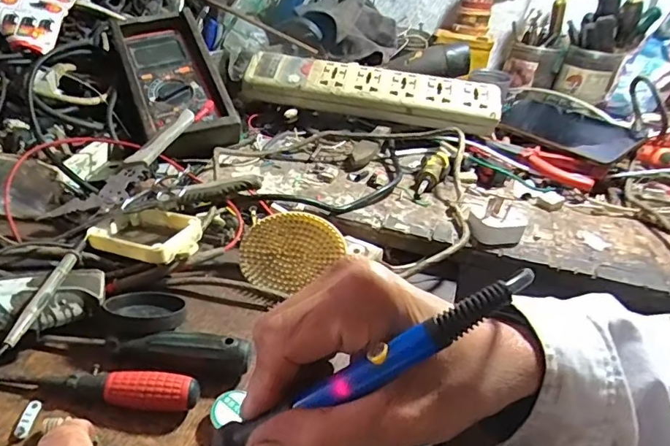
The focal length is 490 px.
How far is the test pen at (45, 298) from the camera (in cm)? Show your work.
Edge pixels: (86, 236), (7, 345)
Real size parallel to the image plane: about 9.4 cm
Apparent size = sqrt((86 - 7)^2 + (345 - 236)^2) = 135 px
Depth = focal length * real size / apparent size = 490 * 9.4 / 135 = 34.1 cm
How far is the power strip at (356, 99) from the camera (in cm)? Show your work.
Edge pixels: (245, 73), (502, 112)
Real size parallel to the image plane: about 33.8 cm
Apparent size = sqrt((502 - 245)^2 + (112 - 73)^2) = 260 px
Depth = focal length * real size / apparent size = 490 * 33.8 / 260 = 63.7 cm
